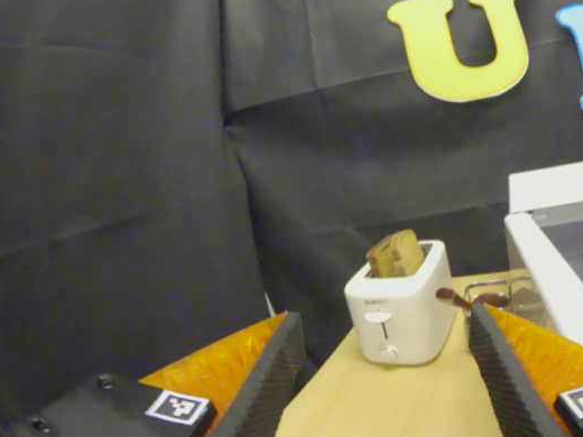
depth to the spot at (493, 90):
69.1 centimetres
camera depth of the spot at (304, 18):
86.0 centimetres
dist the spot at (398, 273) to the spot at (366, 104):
50.4 centimetres
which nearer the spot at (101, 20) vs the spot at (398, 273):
the spot at (398, 273)
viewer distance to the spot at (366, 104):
82.8 centimetres
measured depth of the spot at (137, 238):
74.0 centimetres
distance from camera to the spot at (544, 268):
25.6 centimetres
